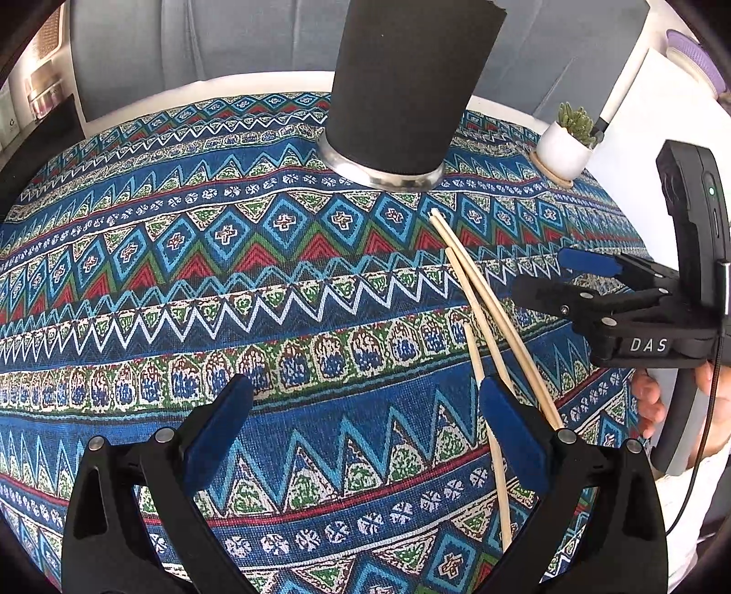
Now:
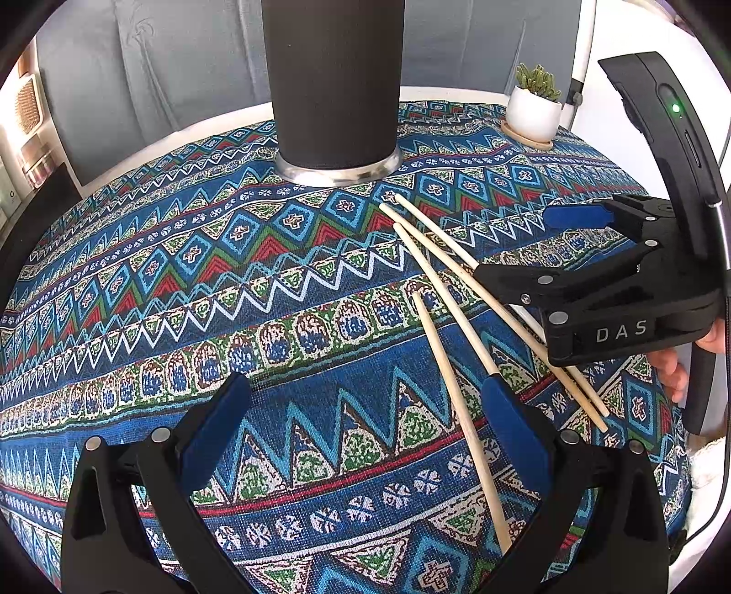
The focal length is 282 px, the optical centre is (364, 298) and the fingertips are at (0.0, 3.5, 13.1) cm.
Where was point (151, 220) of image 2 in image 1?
[172, 180]
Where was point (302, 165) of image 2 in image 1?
[349, 156]
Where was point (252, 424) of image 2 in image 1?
[304, 436]
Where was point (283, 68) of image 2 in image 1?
[364, 53]
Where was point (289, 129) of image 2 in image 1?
[349, 118]
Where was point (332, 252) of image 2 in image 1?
[383, 265]
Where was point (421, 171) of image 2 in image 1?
[462, 192]
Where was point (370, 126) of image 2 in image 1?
[428, 134]
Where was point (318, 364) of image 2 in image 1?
[371, 382]
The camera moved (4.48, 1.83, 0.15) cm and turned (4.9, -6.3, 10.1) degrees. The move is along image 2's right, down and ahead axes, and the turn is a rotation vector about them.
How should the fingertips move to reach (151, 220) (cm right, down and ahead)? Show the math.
Match in image 1: (172, 180)
Lens distortion: too large to triangulate
Depth by eye ≈ 18.9 cm
Right of the camera ≈ -18.8 cm
Down from the camera ≈ -6.9 cm
Offset = (right, down, depth) - fingertips = (-18.8, -6.9, 18.9) - (0.0, 3.5, 13.1) = (-18.8, -10.4, 5.8) cm
Would the fingertips close on that exact spot? no
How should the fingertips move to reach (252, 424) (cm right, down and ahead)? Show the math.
Match in image 1: (304, 436)
Lens distortion: too large to triangulate
Depth by eye ≈ 10.3 cm
Right of the camera ≈ -4.7 cm
Down from the camera ≈ 5.3 cm
Offset = (right, down, depth) - fingertips = (-4.7, 5.3, 10.3) - (0.0, 3.5, 13.1) = (-4.7, 1.8, -2.8) cm
Would the fingertips close on that exact spot? maybe
